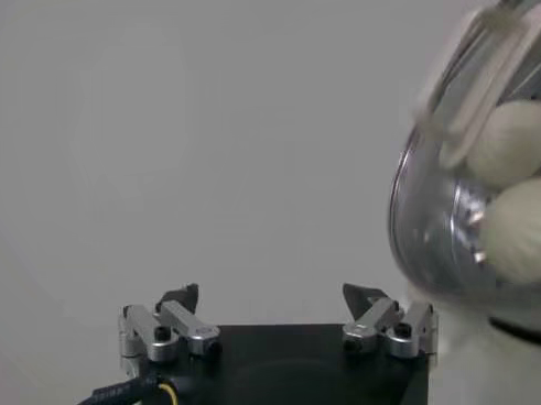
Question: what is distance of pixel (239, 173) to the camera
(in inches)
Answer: Approximately 23.1 in.

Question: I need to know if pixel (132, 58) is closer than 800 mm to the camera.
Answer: Yep.

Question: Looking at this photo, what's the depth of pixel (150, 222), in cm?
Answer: Approximately 59.2 cm.

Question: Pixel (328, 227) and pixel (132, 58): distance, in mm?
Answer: Approximately 412 mm.

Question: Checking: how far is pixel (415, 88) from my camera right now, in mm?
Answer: Approximately 575 mm.

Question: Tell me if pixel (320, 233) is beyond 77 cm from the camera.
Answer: Nope.

